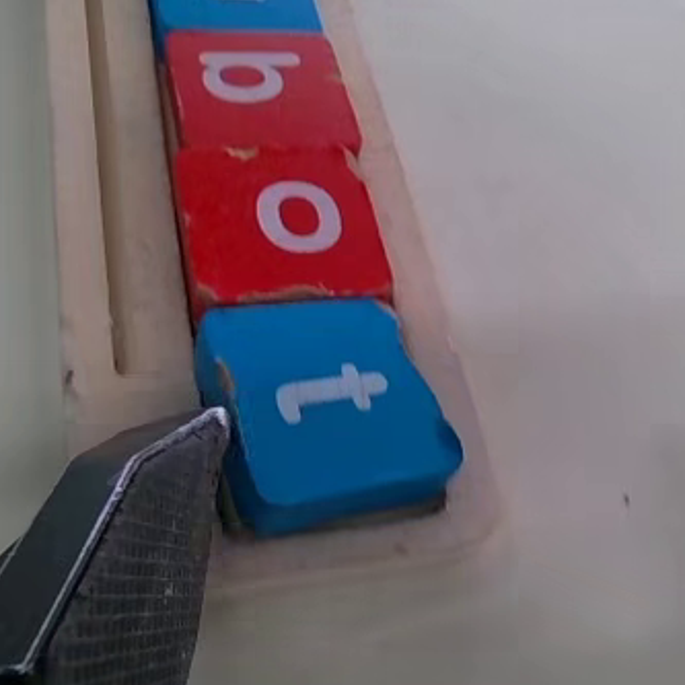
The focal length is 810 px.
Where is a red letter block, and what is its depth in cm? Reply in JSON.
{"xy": [278, 227], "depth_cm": 12.3}
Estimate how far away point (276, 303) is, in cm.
11.7
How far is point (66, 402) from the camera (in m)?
0.109
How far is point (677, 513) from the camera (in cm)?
12.5
